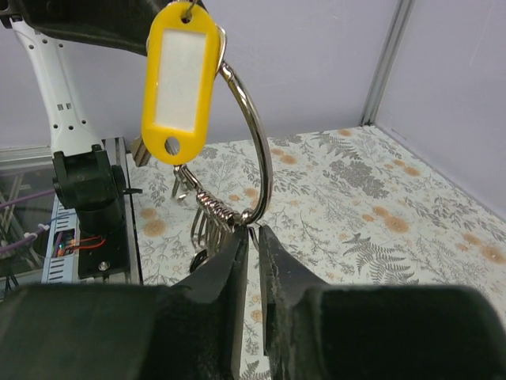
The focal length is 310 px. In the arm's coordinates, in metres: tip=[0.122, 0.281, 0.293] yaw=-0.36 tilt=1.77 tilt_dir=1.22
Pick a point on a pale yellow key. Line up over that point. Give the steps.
Pale yellow key: pixel (179, 81)
Where the gripper would land: below the picture
Gap right in the picture ~ -0.029 m
Gap up in the picture ~ -0.006 m, ignoring height (the point only appears above the landing spot because of the viewpoint)
Picture right, in the arm's axes = (cos(yaw), sin(yaw)) = (cos(-0.36), sin(-0.36)) = (0.936, -0.352)
Picture up, in the arm's axes = (-sin(yaw), cos(yaw)) = (0.352, 0.936)
Move = gap right * picture right + gap up * picture up = -0.029 * (0.936, -0.352) + (-0.006) * (0.352, 0.936) = (-0.029, 0.005) m
Goal = tip + move = (0.122, 0.281) + (-0.029, 0.005) = (0.093, 0.286) m
Length of the move = sqrt((-0.029)**2 + 0.005**2) = 0.029 m
Lined up before moving (within 0.02 m)? 0.029 >= 0.02, so no
